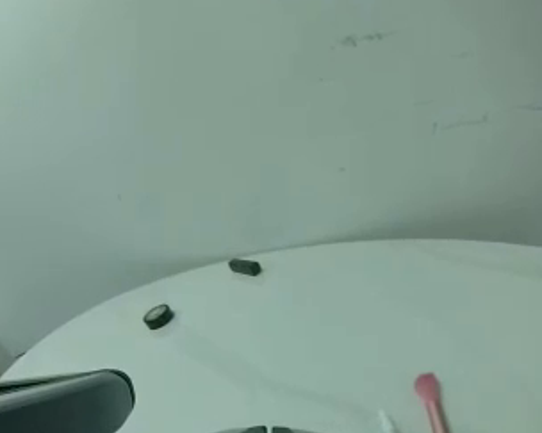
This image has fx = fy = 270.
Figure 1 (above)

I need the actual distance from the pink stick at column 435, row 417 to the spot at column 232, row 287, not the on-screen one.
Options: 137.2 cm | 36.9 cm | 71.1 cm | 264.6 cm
36.9 cm
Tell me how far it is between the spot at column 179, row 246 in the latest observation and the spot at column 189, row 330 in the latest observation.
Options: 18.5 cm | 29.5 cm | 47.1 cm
29.5 cm
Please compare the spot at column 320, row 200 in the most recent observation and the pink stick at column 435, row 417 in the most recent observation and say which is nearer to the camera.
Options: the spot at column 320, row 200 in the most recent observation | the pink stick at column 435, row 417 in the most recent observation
the pink stick at column 435, row 417 in the most recent observation
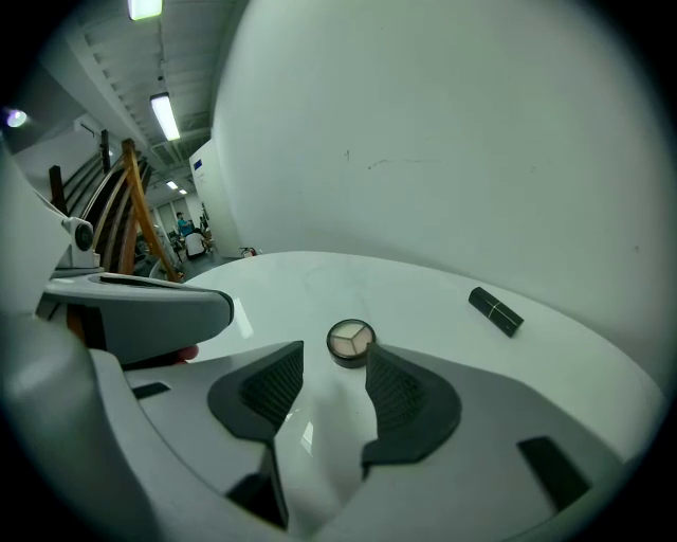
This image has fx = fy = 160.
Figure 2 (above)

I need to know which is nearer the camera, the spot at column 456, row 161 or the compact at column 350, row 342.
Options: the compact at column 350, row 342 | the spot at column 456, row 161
the compact at column 350, row 342
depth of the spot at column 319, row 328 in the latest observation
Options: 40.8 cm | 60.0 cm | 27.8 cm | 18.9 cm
18.9 cm
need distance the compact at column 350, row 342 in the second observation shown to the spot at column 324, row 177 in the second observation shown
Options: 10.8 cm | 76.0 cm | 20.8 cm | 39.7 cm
39.7 cm
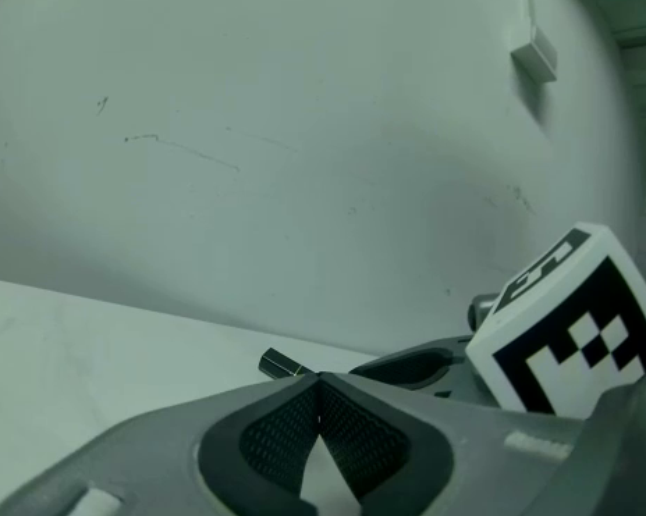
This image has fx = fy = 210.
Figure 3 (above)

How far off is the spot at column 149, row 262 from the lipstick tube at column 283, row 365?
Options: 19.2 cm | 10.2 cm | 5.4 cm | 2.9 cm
19.2 cm
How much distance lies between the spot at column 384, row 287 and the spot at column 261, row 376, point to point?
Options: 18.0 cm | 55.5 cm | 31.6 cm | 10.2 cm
18.0 cm
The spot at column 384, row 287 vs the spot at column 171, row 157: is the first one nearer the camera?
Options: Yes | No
No
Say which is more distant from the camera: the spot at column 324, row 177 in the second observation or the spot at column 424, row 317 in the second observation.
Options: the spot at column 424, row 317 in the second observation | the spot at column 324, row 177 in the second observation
the spot at column 324, row 177 in the second observation
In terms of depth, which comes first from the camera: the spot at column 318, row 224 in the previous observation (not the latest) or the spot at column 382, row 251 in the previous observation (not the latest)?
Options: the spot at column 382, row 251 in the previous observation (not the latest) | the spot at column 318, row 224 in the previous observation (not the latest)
the spot at column 382, row 251 in the previous observation (not the latest)
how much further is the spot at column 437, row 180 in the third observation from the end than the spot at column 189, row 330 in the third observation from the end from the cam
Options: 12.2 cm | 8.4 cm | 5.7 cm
5.7 cm
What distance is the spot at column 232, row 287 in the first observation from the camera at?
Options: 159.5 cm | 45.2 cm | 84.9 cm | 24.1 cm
45.2 cm
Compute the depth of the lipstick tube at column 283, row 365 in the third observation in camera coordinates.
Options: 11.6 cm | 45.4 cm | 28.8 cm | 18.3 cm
18.3 cm
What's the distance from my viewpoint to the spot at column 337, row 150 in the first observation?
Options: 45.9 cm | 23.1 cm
45.9 cm
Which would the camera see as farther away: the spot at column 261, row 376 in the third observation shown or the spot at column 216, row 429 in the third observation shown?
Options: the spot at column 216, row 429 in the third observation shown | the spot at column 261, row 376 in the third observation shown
the spot at column 261, row 376 in the third observation shown
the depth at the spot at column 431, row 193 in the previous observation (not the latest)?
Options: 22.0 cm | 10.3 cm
22.0 cm
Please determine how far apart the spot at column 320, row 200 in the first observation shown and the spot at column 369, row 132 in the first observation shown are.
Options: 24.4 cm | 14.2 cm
14.2 cm
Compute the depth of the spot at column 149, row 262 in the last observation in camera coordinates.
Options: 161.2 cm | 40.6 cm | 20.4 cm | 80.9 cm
20.4 cm
